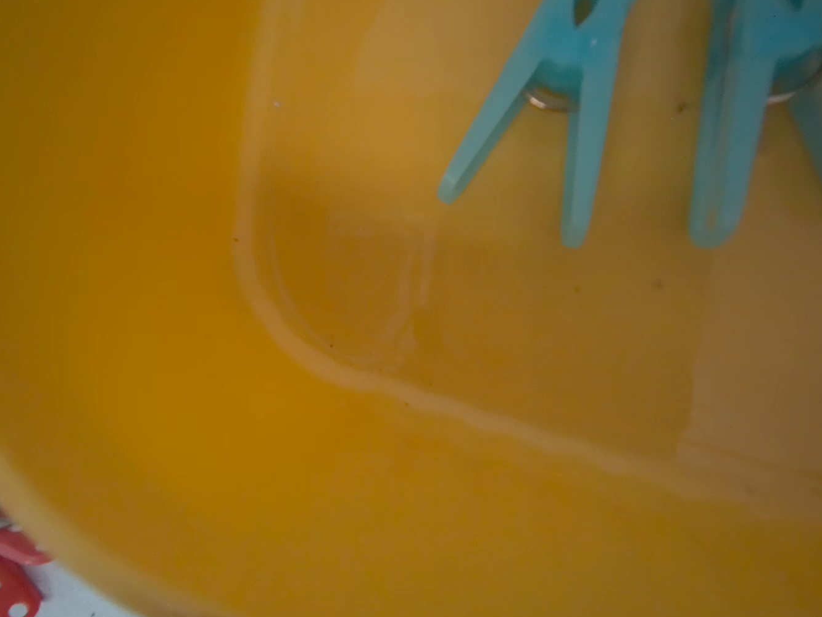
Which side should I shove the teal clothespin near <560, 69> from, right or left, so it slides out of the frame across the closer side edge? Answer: left
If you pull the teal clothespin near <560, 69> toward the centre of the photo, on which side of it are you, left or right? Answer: left
